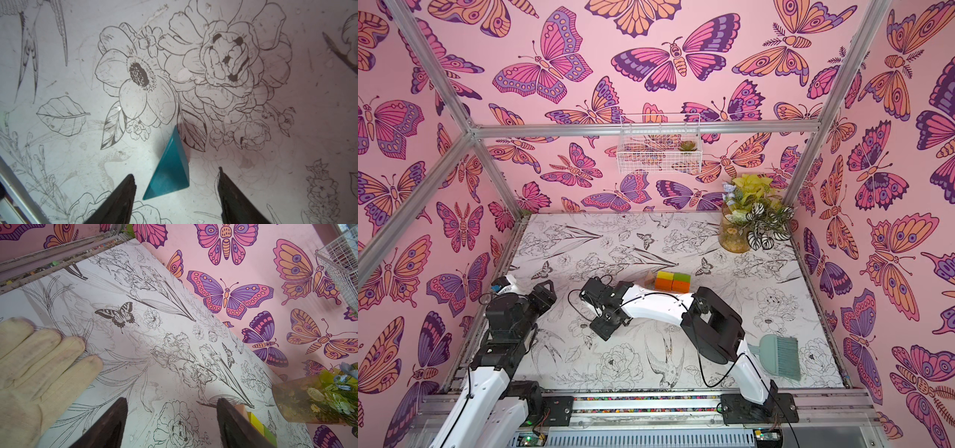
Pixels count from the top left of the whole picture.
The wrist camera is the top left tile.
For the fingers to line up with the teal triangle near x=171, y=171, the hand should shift 5 mm left.
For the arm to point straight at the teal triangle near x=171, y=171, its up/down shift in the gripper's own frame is 6 mm up.
